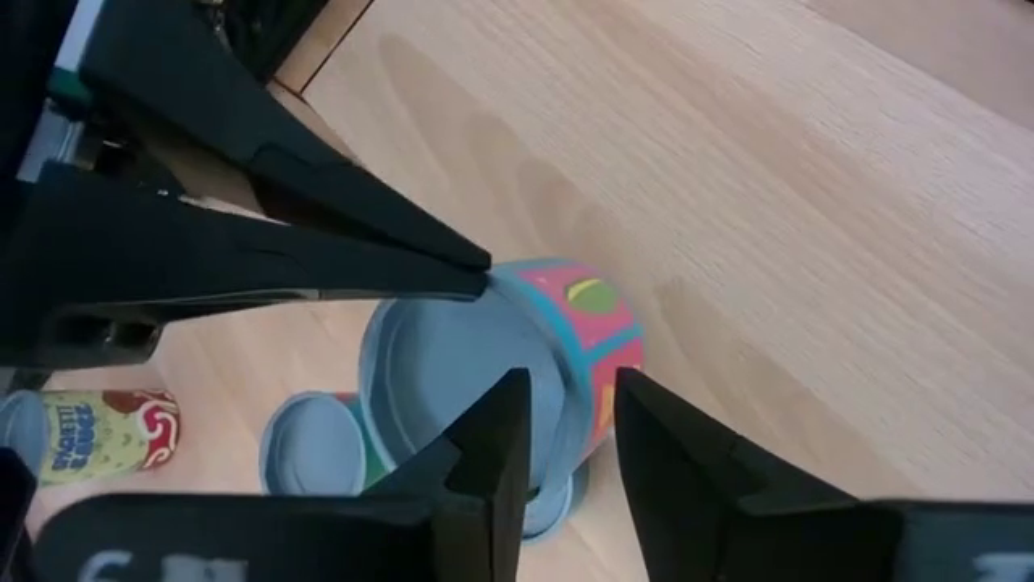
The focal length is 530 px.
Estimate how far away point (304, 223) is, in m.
0.116
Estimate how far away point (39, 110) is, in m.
0.088
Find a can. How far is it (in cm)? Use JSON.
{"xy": [84, 435], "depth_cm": 33.9}
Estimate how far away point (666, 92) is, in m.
0.248
